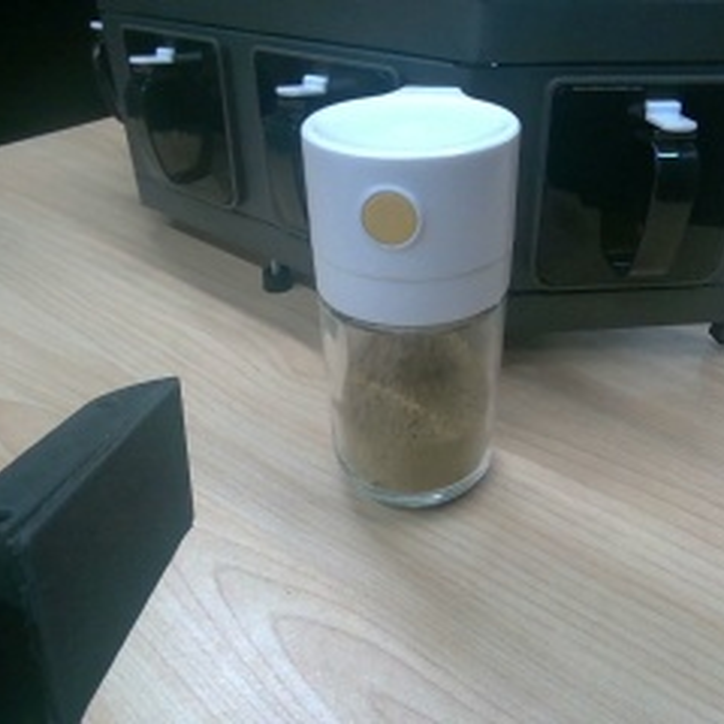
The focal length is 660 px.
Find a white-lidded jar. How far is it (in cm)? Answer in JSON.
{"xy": [408, 152], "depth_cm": 13.8}
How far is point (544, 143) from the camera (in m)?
0.21
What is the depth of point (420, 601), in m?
0.19
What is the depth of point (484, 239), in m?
0.15
